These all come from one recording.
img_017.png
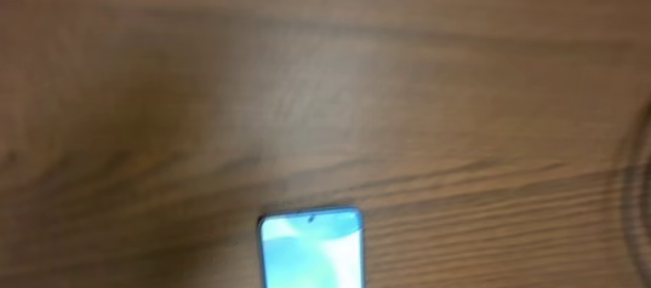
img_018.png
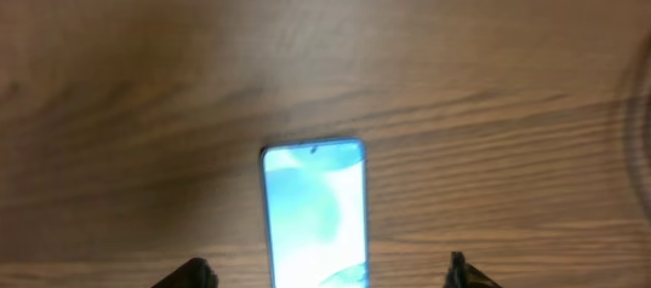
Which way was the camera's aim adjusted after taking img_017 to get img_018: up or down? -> down
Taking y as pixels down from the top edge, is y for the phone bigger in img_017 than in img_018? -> yes
